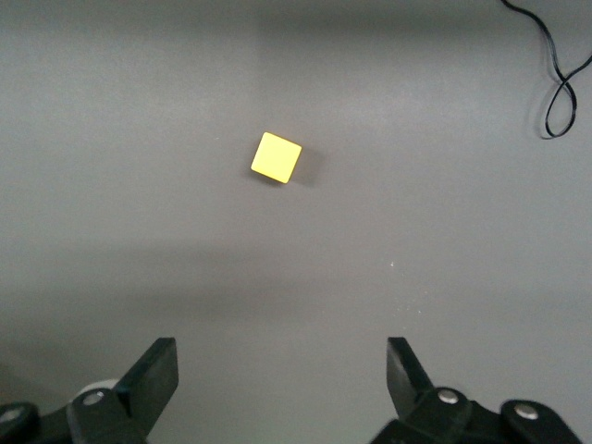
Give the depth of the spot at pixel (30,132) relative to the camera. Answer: roughly 50.2 centimetres
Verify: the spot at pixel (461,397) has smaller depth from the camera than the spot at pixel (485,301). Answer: yes
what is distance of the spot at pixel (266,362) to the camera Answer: roughly 56.4 centimetres
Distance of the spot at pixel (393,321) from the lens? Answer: roughly 54.5 centimetres
